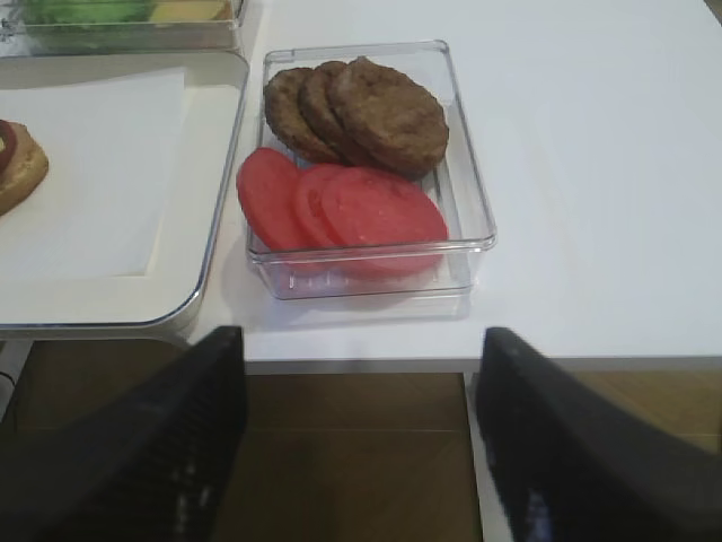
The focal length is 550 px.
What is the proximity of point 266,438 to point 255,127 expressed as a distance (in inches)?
31.18

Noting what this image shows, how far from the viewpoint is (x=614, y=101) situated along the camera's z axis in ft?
1.415

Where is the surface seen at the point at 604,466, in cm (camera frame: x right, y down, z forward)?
(2.8, 2.5, 6.5)

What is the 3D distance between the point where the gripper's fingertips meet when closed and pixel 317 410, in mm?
1008

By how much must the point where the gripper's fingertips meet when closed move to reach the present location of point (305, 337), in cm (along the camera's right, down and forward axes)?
(-3.2, 2.1, 18.3)

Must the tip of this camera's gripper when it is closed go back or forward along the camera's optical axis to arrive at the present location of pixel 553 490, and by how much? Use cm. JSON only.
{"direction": "back", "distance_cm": 4.1}

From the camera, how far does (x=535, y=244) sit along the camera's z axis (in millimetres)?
347

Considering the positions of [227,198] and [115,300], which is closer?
[115,300]

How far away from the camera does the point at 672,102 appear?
1.405 ft

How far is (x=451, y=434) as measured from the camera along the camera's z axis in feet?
3.458

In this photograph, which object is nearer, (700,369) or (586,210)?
(700,369)

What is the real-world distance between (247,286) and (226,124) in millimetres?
144

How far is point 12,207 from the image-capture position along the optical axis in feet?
1.191

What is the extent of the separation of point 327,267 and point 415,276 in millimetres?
52

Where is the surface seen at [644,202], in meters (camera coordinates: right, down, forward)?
(0.185, -0.034, 0.367)

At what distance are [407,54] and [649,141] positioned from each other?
0.617 feet

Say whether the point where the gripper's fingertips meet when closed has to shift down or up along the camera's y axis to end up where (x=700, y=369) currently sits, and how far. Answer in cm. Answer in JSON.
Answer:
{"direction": "down", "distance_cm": 4.0}

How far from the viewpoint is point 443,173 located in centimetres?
37.7

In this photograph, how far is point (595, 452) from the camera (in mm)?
69

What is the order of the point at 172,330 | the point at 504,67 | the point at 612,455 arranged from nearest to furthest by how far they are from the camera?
1. the point at 612,455
2. the point at 172,330
3. the point at 504,67

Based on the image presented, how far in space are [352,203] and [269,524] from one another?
2.712ft

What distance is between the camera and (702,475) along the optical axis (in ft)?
0.203

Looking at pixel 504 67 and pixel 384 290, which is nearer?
pixel 384 290

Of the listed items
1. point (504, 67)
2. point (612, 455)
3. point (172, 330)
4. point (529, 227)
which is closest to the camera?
point (612, 455)

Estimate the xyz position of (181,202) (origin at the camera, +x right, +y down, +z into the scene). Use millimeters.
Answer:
(-119, -33, 360)

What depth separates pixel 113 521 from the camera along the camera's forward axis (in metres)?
0.061

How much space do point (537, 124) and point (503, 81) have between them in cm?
5.6
